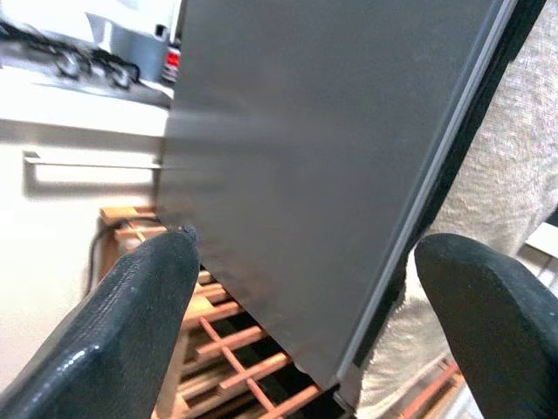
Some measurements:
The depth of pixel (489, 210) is 0.255 metres.
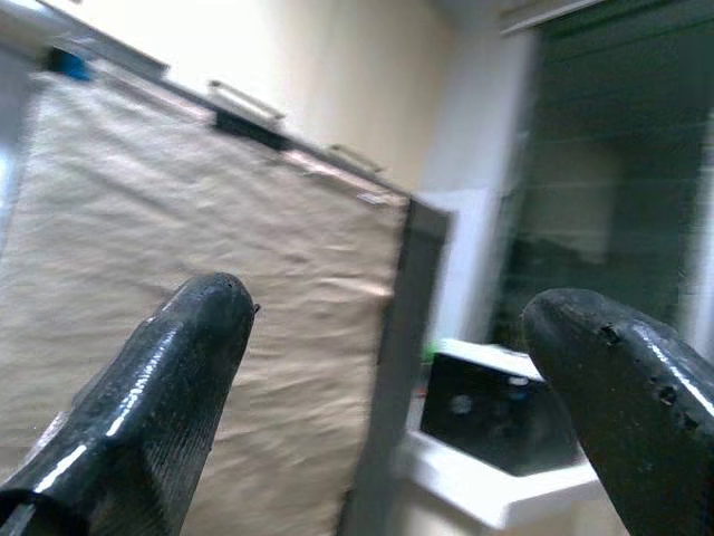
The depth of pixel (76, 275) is 0.292 metres.
